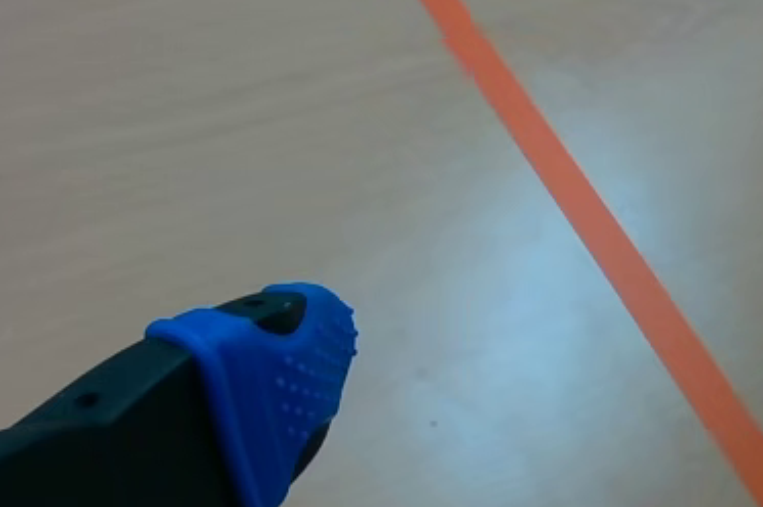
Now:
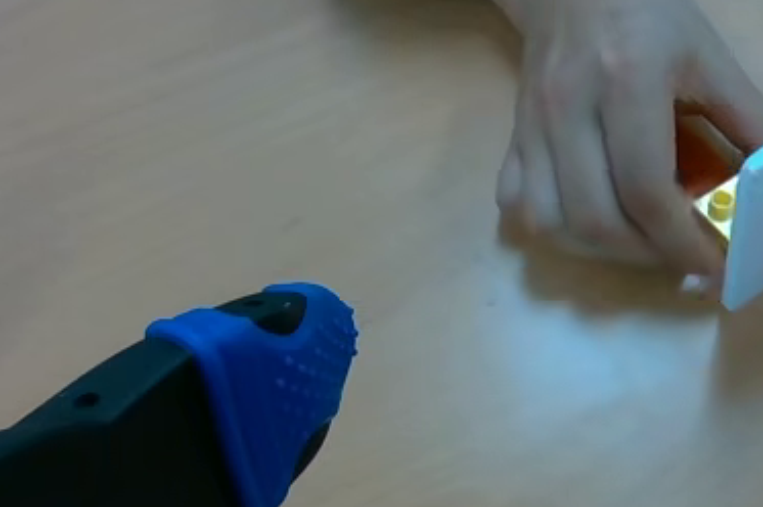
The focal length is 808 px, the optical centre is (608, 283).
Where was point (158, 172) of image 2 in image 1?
[106, 232]
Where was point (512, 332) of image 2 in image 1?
[452, 446]
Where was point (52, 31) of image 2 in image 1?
[10, 63]
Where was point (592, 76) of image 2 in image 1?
moved
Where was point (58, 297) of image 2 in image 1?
out of view
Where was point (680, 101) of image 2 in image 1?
moved
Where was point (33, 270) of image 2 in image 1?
out of view
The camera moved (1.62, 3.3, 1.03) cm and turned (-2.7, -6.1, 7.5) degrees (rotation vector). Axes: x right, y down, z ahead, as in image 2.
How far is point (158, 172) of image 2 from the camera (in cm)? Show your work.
In image 1: (106, 232)
Lens distortion: small
With the camera's turn undone = (106, 232) rotated by (2.7, 6.1, -7.5) degrees = (213, 255)
Shift in y = 255 − 172 = 83 px
Pixels from centre = 255 − 283 = -28 px
Depth = (focal length × move down − pixels from centre × move ahead) ÷ shift = (808 × 3.3 − (-28) × 1.03) ÷ 83 = (2666.4 − (-28.84)) ÷ 83 = 2695.24 ÷ 83 = 32.5 cm
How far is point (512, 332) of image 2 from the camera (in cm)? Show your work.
In image 1: (452, 446)
Lens distortion: small
With the camera's turn undone = (452, 446) rotated by (2.7, 6.1, -7.5) degrees = (560, 418)
Shift in y = 418 − 332 = 86 px
Pixels from centre = 418 − 283 = 135 px
Depth = (focal length × move down − pixels from centre × move ahead) ÷ shift = (808 × 3.3 − 135 × 1.03) ÷ 86 = (2666.4 − 139.05) ÷ 86 = 2527.35 ÷ 86 = 29.4 cm
